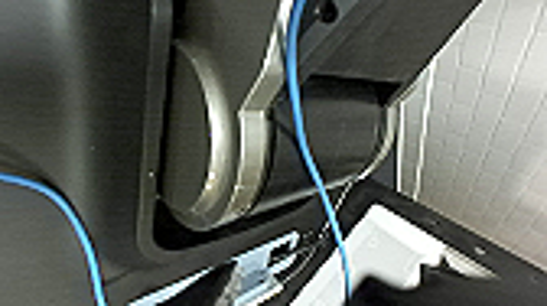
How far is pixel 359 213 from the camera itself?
0.854 metres

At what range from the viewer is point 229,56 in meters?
0.141

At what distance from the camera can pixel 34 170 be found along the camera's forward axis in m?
0.164

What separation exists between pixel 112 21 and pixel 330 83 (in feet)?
0.428

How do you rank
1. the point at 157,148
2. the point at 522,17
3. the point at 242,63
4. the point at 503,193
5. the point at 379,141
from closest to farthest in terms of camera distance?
the point at 242,63 < the point at 157,148 < the point at 379,141 < the point at 522,17 < the point at 503,193

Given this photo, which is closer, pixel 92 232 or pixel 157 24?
pixel 157 24

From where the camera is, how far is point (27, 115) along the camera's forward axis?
0.154 meters

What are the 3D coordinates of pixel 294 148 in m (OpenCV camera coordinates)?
(0.014, -0.008, 0.168)

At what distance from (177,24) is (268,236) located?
24.2cm

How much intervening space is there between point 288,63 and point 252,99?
24 millimetres

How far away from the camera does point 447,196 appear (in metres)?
1.438

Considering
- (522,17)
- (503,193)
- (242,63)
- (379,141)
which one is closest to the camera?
(242,63)

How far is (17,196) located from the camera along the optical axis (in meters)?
0.162

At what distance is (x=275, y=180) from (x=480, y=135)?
1.215 meters

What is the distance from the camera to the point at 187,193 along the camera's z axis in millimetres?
172

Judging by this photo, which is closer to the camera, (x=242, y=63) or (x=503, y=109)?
(x=242, y=63)

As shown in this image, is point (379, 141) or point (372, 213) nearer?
point (379, 141)

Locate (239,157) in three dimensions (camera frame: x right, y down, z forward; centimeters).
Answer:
(-1.5, -0.2, 14.8)

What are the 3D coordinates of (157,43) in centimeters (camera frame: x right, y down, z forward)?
(-5.7, -6.0, 15.0)

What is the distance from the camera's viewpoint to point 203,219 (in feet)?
0.573

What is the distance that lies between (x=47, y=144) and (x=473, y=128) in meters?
1.290

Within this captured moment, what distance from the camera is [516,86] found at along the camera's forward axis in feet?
2.959

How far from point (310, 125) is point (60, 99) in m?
0.143
